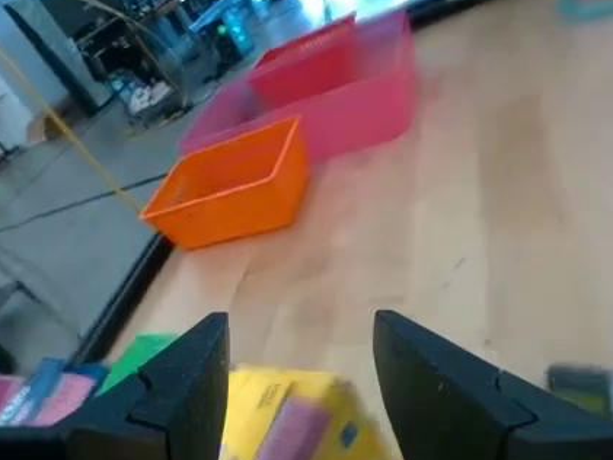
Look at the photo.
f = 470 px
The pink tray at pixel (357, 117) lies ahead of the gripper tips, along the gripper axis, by 14.2 in.
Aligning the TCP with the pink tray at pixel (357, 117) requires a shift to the right.
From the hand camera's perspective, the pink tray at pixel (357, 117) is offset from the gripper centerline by 0.7 in up.
